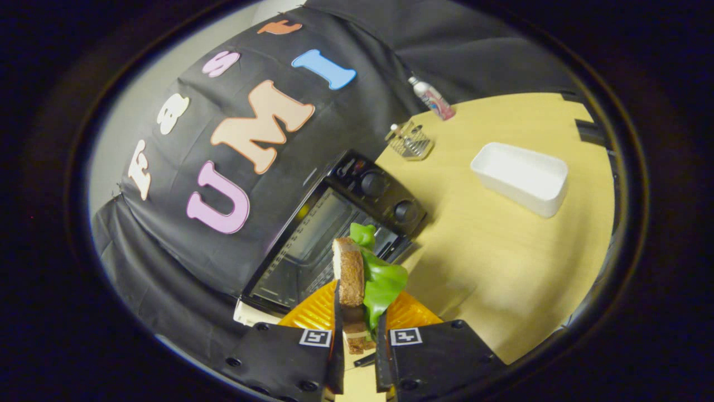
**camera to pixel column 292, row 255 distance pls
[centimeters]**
about 38.9 cm

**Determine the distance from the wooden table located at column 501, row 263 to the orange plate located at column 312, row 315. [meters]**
about 0.214 m

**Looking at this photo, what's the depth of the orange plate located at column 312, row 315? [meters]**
about 0.083 m

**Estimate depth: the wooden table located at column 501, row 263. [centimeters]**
about 16.4 cm

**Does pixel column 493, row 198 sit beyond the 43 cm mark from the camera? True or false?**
false

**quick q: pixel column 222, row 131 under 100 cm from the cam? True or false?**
true

